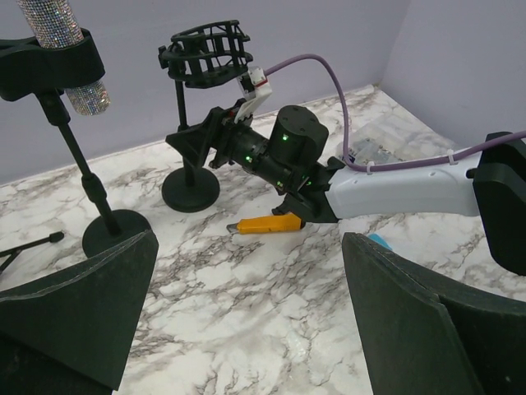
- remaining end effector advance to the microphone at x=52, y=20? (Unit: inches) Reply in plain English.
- To be level with the microphone at x=52, y=20, the gripper must still advance 8.9 inches.
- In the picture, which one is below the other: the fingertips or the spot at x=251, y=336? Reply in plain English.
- In the picture, the spot at x=251, y=336 is below the fingertips.
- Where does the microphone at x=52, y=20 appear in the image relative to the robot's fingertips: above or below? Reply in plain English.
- The microphone at x=52, y=20 appears above the robot's fingertips in the image.
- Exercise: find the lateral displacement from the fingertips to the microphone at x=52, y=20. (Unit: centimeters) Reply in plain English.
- The lateral offset of the microphone at x=52, y=20 from the gripper fingertips is 18.5 centimeters left.
